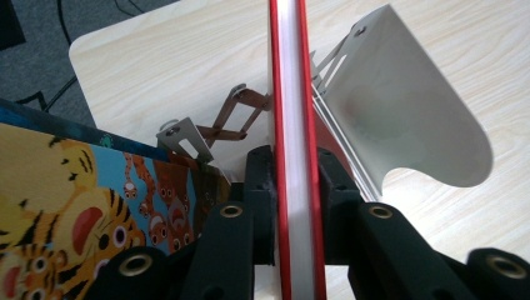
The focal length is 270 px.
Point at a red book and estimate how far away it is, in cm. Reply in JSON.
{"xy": [294, 125], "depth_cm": 8.5}
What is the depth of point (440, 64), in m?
0.370
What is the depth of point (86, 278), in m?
0.090
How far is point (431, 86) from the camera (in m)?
0.178
